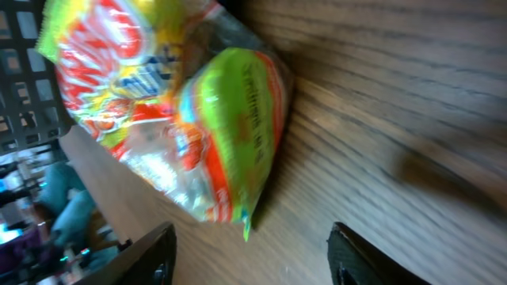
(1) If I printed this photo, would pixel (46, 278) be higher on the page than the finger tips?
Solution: No.
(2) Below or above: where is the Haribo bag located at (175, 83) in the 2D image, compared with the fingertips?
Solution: Above.
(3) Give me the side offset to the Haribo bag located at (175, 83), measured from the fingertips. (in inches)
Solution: 1.3 inches to the left.
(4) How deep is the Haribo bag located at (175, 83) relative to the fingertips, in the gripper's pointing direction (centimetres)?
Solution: 4.1 centimetres.
